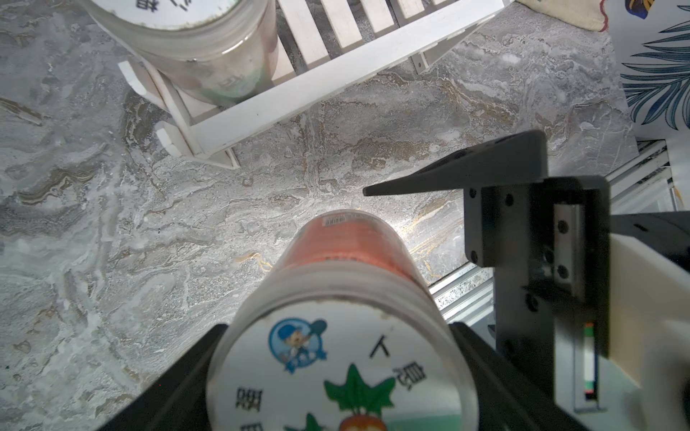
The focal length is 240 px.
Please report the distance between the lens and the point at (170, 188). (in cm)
29.1
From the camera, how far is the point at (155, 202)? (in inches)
11.4
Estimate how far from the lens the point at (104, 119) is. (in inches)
10.7
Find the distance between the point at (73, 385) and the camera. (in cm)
28.5
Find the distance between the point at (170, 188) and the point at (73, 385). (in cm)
24.7
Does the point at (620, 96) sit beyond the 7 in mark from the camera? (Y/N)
Y
